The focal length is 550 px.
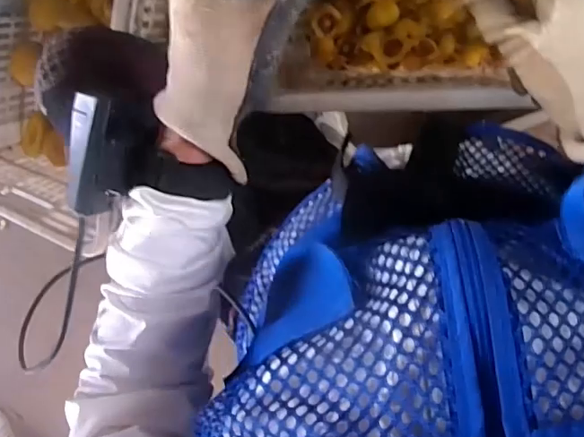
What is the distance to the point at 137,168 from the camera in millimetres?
290

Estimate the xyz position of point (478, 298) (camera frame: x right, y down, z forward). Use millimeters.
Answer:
(73, 33, 208)

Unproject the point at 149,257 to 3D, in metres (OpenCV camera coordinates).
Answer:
(-0.081, 0.023, 0.306)

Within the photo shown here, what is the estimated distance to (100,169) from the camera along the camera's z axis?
297 millimetres

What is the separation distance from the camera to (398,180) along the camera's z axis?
33.7 cm

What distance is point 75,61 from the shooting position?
42.8 centimetres

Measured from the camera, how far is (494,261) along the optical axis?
219 millimetres

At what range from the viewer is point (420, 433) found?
193 mm

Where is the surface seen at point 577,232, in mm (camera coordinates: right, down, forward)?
(131, 10, 231)

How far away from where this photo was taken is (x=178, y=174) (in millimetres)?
299

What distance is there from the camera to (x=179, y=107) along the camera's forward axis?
28.4 centimetres

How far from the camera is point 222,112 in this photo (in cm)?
28.4
